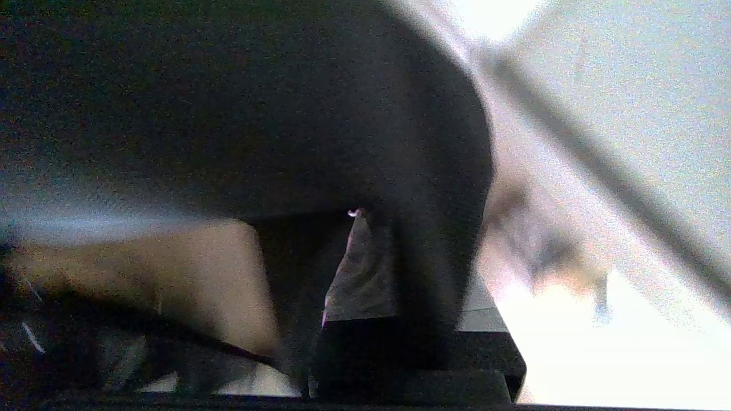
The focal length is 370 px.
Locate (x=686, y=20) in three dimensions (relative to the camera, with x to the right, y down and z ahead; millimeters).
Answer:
(406, -241, 465)

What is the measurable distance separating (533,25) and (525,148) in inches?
7.22

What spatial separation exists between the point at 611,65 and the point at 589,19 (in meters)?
0.08

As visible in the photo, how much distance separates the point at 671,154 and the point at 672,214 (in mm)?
78

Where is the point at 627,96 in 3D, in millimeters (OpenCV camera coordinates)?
(354, -154, 496)

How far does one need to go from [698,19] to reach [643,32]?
2.12 inches

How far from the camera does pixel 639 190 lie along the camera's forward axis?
0.49m

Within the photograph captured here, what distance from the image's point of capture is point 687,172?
466mm

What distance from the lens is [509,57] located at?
1.894ft

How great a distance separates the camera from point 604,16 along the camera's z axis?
513 millimetres

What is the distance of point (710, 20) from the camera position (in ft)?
1.49

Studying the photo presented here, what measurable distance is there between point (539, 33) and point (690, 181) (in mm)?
290

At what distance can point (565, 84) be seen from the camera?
1.759 feet

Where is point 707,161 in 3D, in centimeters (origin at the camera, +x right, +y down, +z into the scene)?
(42.4, -6.0, 45.6)

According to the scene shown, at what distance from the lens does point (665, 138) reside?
47.6 cm

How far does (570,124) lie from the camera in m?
0.53

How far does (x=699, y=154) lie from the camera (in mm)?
459
